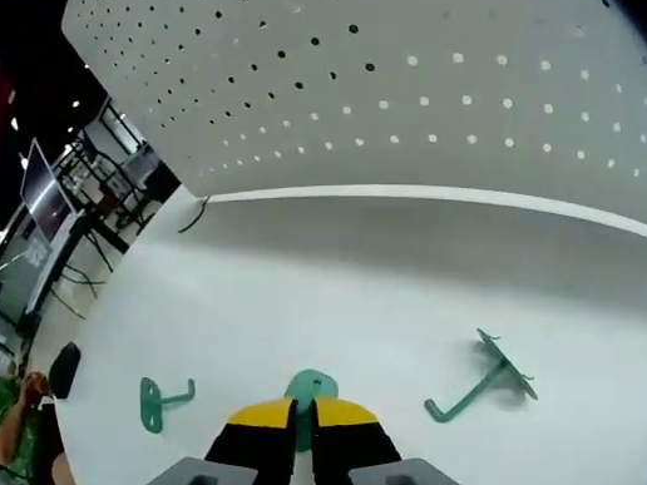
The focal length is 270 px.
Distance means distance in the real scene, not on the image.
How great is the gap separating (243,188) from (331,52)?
7.39 inches

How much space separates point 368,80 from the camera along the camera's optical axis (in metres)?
0.137

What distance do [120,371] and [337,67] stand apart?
324 mm

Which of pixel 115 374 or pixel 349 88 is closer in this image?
pixel 349 88

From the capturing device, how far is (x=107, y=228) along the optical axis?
1.908 feet

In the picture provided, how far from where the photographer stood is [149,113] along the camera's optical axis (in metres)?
0.226

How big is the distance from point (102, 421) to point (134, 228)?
151.23 inches

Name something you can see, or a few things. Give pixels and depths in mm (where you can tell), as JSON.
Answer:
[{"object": "white perforated pegboard panel", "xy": [424, 77], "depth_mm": 120}, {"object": "green metal hook", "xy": [306, 396]}]

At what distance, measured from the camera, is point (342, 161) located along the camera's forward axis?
0.199m

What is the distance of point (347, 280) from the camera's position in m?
0.165

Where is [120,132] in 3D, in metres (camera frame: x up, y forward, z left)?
(2.559, 4.107, 4.221)

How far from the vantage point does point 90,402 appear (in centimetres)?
17.2

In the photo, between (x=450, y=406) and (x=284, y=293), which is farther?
(x=284, y=293)

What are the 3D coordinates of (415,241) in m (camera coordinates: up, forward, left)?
(0.002, 0.165, -0.060)

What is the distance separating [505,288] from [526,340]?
0.031 m

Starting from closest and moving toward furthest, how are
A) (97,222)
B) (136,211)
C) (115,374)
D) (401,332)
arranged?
1. (401,332)
2. (115,374)
3. (97,222)
4. (136,211)

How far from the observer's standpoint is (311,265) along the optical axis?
7.33 inches

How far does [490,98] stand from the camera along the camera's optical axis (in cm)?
10.9
